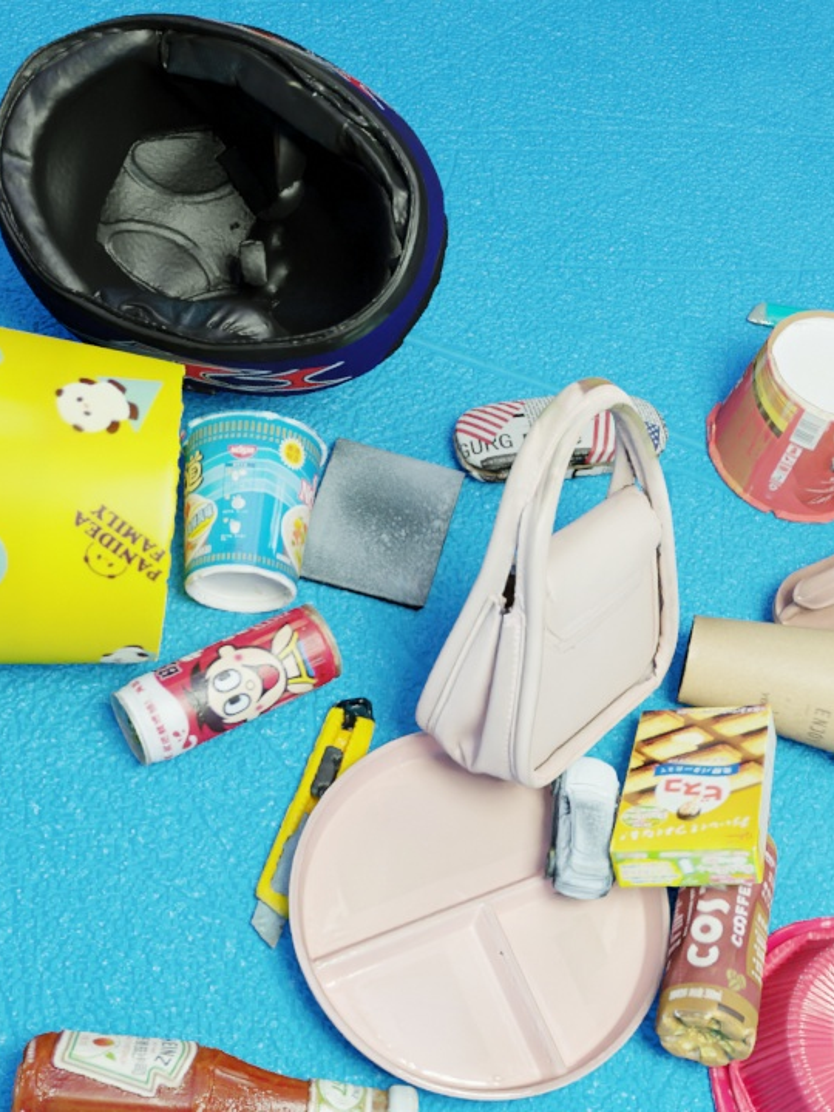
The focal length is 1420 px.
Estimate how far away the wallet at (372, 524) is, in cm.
99.0
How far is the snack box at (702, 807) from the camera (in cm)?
87.4
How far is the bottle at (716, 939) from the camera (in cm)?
85.7
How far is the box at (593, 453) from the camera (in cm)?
105.4
